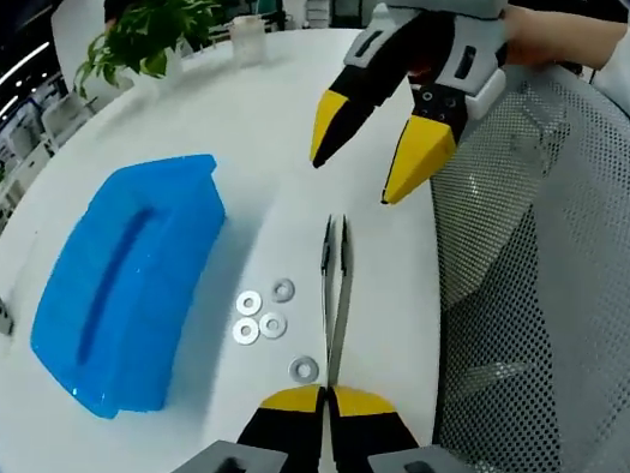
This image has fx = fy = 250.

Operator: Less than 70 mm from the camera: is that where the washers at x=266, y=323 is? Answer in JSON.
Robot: {"answer": false}
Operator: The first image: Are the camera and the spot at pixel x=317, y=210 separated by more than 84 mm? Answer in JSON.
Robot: {"answer": true}
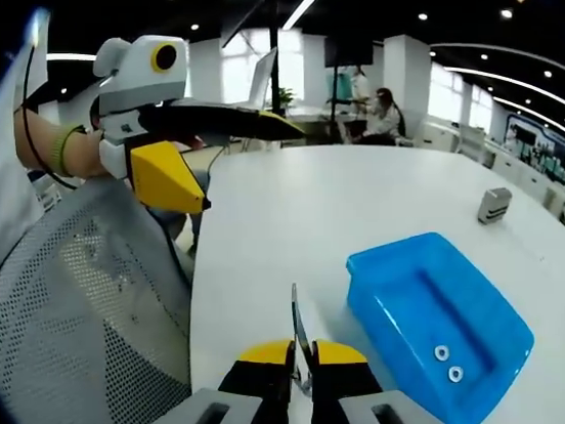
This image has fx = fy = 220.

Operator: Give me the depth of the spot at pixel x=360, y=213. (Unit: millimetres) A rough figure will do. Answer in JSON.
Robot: {"answer_mm": 325}
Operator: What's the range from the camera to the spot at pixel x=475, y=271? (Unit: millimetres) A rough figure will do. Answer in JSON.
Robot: {"answer_mm": 134}
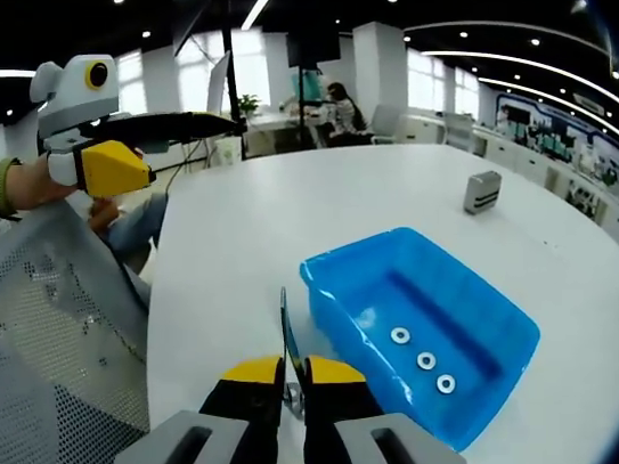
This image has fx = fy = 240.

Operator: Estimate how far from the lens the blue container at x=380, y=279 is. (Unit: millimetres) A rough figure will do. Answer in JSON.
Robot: {"answer_mm": 229}
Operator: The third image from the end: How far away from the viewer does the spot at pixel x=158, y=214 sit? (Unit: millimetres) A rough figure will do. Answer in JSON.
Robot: {"answer_mm": 200}
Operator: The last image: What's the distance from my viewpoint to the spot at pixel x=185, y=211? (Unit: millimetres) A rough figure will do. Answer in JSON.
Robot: {"answer_mm": 395}
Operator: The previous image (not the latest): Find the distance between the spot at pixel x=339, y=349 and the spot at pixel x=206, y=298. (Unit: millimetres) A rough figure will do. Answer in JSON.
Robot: {"answer_mm": 158}
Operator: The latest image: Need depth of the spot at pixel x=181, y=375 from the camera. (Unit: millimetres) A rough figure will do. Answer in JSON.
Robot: {"answer_mm": 142}
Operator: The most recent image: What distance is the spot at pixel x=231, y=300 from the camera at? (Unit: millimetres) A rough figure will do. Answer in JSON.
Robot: {"answer_mm": 216}
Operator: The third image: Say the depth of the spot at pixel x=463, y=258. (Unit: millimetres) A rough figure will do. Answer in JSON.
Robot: {"answer_mm": 262}
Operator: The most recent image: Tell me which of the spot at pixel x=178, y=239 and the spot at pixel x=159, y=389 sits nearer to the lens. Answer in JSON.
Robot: {"answer": "spot at pixel x=159, y=389"}
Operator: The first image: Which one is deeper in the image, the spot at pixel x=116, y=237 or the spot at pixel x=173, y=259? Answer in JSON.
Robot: {"answer": "spot at pixel x=116, y=237"}
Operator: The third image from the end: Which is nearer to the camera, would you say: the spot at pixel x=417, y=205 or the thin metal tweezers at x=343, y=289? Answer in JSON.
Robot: {"answer": "thin metal tweezers at x=343, y=289"}
